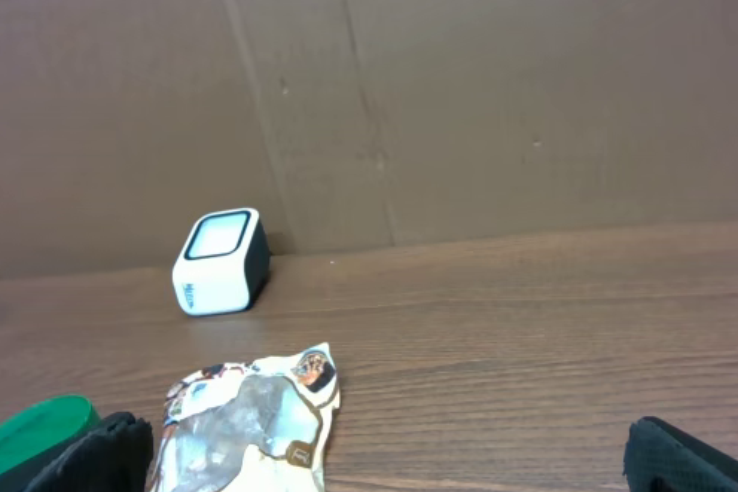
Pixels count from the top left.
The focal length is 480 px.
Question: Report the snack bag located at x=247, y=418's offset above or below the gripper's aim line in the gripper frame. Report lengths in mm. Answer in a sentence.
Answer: The gripper's vertical error to the snack bag located at x=247, y=418, expressed in its own frame, is 176 millimeters down.

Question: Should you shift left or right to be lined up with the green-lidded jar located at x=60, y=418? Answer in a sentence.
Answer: For alignment with the green-lidded jar located at x=60, y=418, the direction of travel is left.

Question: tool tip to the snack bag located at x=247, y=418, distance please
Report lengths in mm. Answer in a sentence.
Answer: Measured from the fingertips, the snack bag located at x=247, y=418 is 286 millimeters away.

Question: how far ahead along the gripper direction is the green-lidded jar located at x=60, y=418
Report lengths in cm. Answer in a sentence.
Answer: Looking down the gripper's axis, the fingertips are behind the green-lidded jar located at x=60, y=418 by 15.4 centimeters.

